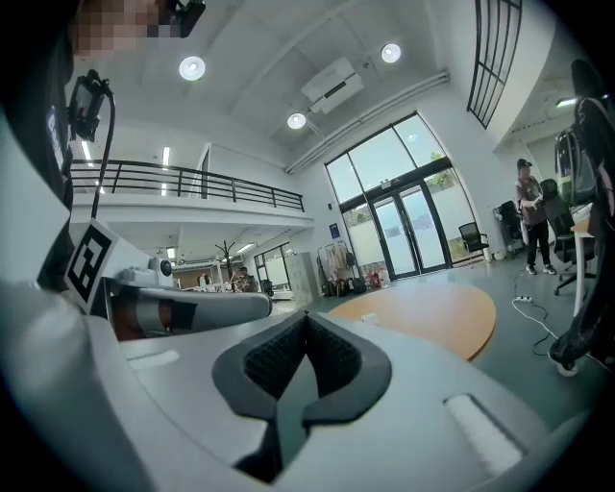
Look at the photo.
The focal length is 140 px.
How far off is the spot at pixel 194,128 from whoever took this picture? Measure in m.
Estimated at 2.76 meters.
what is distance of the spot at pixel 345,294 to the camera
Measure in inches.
About 144 inches from the camera.
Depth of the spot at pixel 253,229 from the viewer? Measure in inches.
Estimated at 164 inches.
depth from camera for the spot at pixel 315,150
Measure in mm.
Estimated at 4155 millimeters.
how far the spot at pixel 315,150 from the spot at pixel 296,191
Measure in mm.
Estimated: 1543 millimeters.
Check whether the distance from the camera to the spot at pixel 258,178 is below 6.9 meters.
yes
